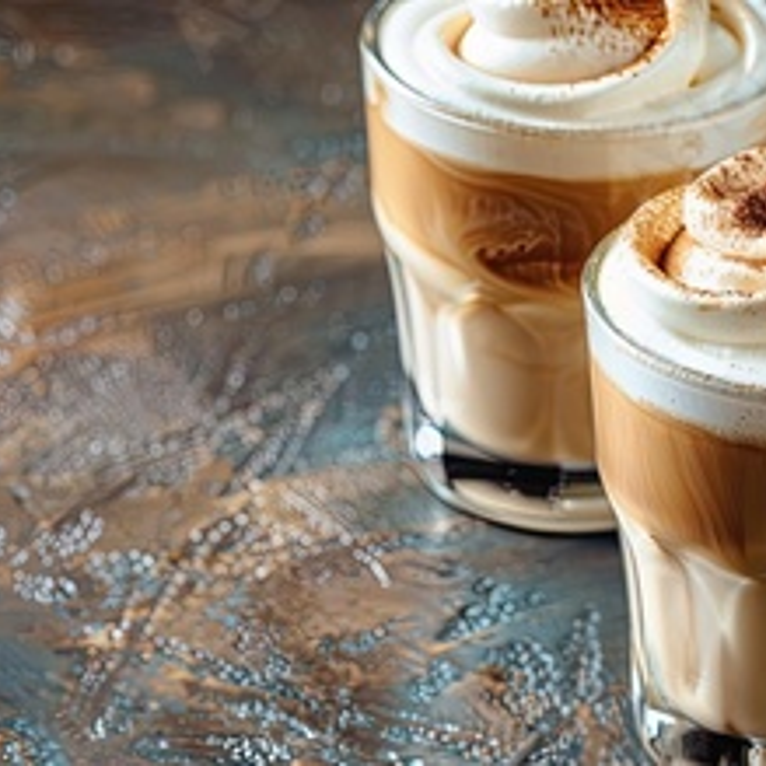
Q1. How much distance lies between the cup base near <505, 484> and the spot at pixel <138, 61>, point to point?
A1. Around 22.6 centimetres.

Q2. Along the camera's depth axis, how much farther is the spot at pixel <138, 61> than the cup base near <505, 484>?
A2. That's about 18.4 centimetres.

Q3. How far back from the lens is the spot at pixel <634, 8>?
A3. Roughly 78.1 centimetres.

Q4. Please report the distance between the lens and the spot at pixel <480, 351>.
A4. 81.4 centimetres or so.

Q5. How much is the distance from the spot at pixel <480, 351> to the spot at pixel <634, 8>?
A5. roughly 7.9 centimetres

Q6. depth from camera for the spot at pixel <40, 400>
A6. Estimated at 87.9 centimetres.

